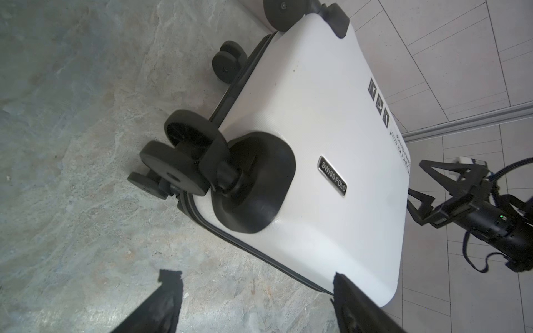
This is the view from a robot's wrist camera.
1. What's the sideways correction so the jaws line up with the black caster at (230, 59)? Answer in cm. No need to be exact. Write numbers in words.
left by five centimetres
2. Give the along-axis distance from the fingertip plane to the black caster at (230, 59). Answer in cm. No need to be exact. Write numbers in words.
thirty-three centimetres
